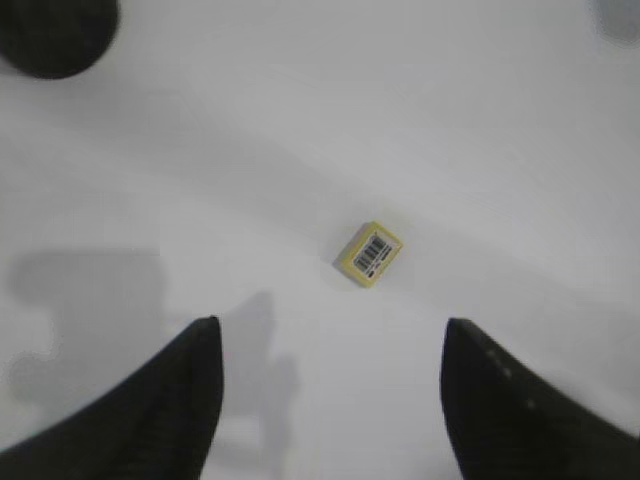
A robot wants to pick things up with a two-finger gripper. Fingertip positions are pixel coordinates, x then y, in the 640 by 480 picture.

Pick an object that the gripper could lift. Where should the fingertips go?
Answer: [[338, 228], [401, 280]]

